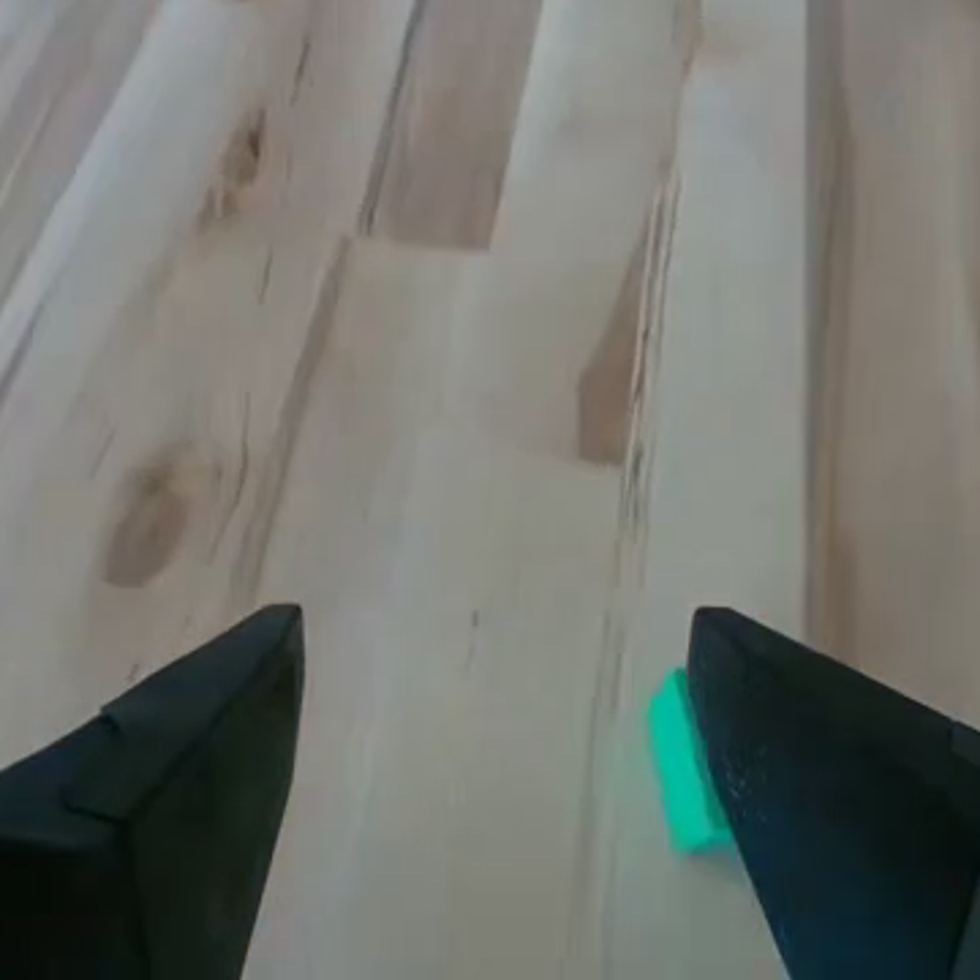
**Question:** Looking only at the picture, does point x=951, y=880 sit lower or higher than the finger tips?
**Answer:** In the picture, point x=951, y=880 appears lower than the finger tips.

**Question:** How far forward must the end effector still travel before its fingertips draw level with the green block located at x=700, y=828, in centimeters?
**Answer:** 4.2 centimeters.

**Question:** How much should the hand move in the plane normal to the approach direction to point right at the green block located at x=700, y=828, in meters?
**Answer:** Move the gripper 0.042 meters to the right and 0.063 meters down.

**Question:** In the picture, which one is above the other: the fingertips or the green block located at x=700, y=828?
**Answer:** In the picture, the fingertips are above the green block located at x=700, y=828.

